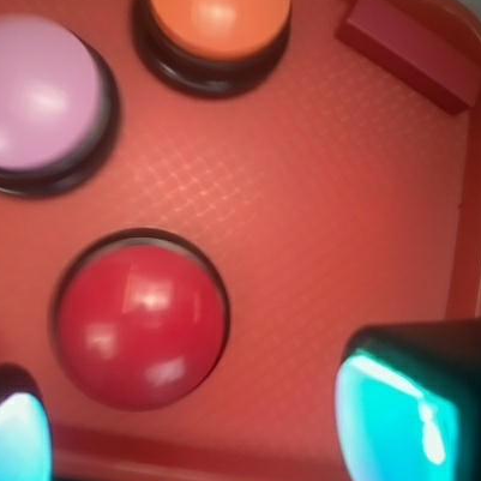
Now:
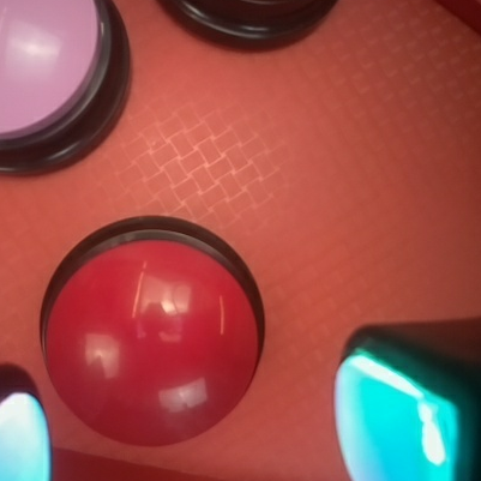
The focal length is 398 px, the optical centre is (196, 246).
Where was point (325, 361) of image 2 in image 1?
[281, 343]
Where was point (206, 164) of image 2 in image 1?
[181, 187]
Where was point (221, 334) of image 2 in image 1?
[195, 321]
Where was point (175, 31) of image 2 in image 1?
[155, 84]
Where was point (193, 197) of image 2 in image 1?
[171, 213]
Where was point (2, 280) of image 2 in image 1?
[18, 282]
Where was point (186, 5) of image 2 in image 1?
[164, 66]
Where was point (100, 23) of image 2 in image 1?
[98, 82]
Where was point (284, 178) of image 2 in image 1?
[243, 197]
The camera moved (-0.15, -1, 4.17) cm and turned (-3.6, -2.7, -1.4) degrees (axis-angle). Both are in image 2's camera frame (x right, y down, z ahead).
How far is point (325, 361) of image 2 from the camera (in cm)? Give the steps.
Same point in image 1: (281, 343)
Lens distortion: small
With the camera's turn undone = (281, 343) rotated by (3.6, 2.7, 1.4) degrees = (297, 320)
Shift in y = 320 - 361 = -41 px
Pixels from centre = 320 - 246 = 74 px
Depth = (focal length * move down - pixels from centre * move ahead) / shift = (398 * (-1) - 74 * 4.17) / (-41) = (-398 - 308.58) / (-41) = -706.58 / (-41) = 17.2 cm
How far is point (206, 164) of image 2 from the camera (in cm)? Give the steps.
Same point in image 1: (181, 187)
Lens distortion: small
With the camera's turn undone = (181, 187) rotated by (3.6, 2.7, 1.4) degrees = (201, 161)
Shift in x = 201 - 206 = -5 px, too small to triangulate
Depth by eye: about 16.5 cm
